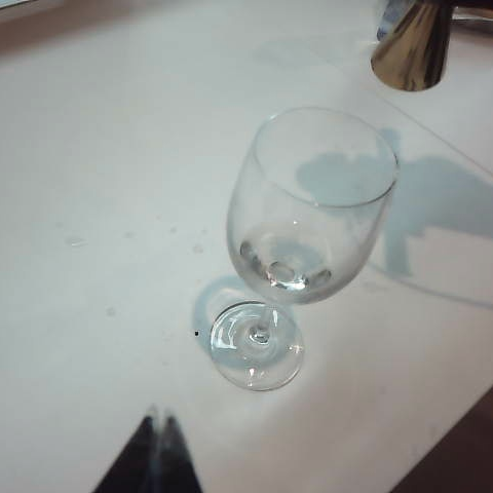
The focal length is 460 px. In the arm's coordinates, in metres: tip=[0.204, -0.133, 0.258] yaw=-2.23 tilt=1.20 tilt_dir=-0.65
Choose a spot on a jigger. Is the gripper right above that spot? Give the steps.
Jigger: pixel (412, 46)
Where the gripper would land: below the image
Error right in the image ≈ 0.144 m
Error up in the image ≈ 0.277 m
Image right, in the arm's axes = (cos(yaw), sin(yaw)) = (cos(-2.23), sin(-2.23)) = (-0.612, -0.790)
Image up, in the arm's axes = (-sin(yaw), cos(yaw)) = (0.790, -0.612)
Move = error right * image right + error up * image up = 0.144 * (-0.612, -0.790) + 0.277 * (0.790, -0.612) = (0.131, -0.283) m
Goal = tip + move = (0.204, -0.133) + (0.131, -0.283) = (0.335, -0.416) m
Distance to move = sqrt(0.131^2 + (-0.283)^2) = 0.312 m
Lined up (within 0.02 m)? 0.312 >= 0.02, so no
